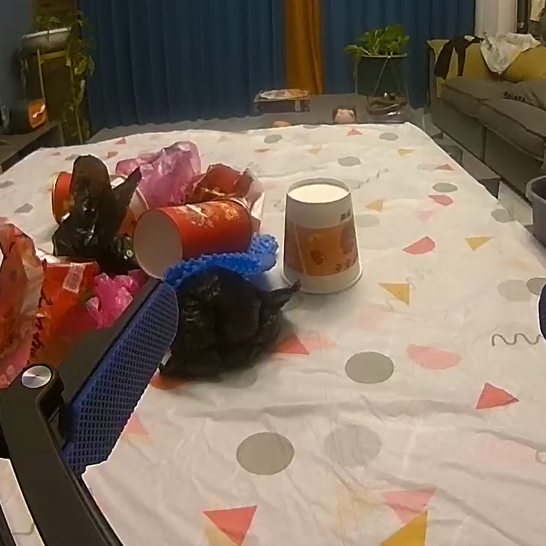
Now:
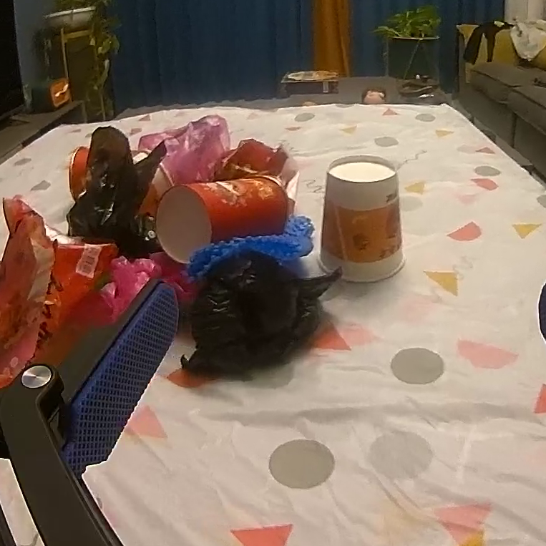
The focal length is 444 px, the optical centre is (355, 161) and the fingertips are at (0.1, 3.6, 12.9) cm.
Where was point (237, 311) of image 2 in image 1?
[207, 320]
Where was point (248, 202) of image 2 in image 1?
[215, 224]
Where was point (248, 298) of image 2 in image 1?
[215, 309]
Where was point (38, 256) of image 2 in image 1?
[28, 274]
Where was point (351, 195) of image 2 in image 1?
[308, 215]
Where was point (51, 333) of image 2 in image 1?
[43, 343]
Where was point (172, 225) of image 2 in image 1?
[148, 244]
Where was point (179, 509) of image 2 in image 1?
[161, 496]
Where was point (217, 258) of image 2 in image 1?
[187, 274]
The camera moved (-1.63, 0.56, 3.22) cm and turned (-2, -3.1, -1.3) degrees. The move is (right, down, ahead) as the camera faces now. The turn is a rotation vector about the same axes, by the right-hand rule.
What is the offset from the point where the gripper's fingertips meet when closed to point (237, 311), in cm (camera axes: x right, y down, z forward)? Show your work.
Match in image 1: (207, 320)
Lens distortion: too large to triangulate
Depth by eye ≈ 23.7 cm
Right of the camera ≈ -6.8 cm
Down from the camera ≈ 8.6 cm
Offset = (right, down, depth) − fingertips = (-6.8, 8.6, 23.7) − (0.1, 3.6, 12.9) = (-6.9, 5.0, 10.8) cm
Between the fingers? no
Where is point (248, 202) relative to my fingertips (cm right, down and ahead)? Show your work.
Match in image 1: (215, 224)
Lens distortion: small
Corrected for the turn = (215, 224) rotated by (2, 3.1, 1.3) degrees = (240, 205)
Parallax in x = 240 − 248 = -8 px, too small to triangulate
Depth by eye ≈ 28.1 cm
Right of the camera ≈ -7.0 cm
Down from the camera ≈ 2.7 cm
Offset = (right, down, depth) − fingertips = (-7.0, 2.7, 28.1) − (0.1, 3.6, 12.9) = (-7.1, -0.9, 15.2) cm
Between the fingers? no
